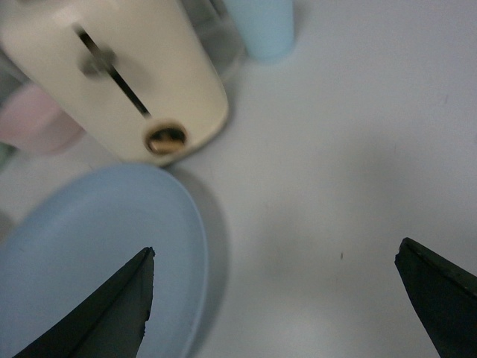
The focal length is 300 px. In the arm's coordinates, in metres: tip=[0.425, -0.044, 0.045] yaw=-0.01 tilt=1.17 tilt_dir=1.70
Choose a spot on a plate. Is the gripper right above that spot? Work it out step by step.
Plate: at (121, 209)
Going straight down, the gripper lands at: (309, 323)
Error right in the picture: about -0.174 m
Error up in the picture: about 0.114 m
Picture right, in the arm's axes = (cos(yaw), sin(yaw)) = (cos(-0.01), sin(-0.01)) = (1.000, -0.010)
Picture up, in the arm's axes = (-sin(yaw), cos(yaw)) = (0.010, 1.000)
Move = error right * picture right + error up * picture up = -0.174 * (1.000, -0.010) + 0.114 * (0.010, 1.000) = (-0.173, 0.116) m
New position = tip + move = (0.425, -0.044) + (-0.173, 0.116) = (0.252, 0.072) m
Length of the move = sqrt((-0.173)^2 + 0.116^2) = 0.208 m
Lined up (within 0.02 m)? 0.208 >= 0.02, so no
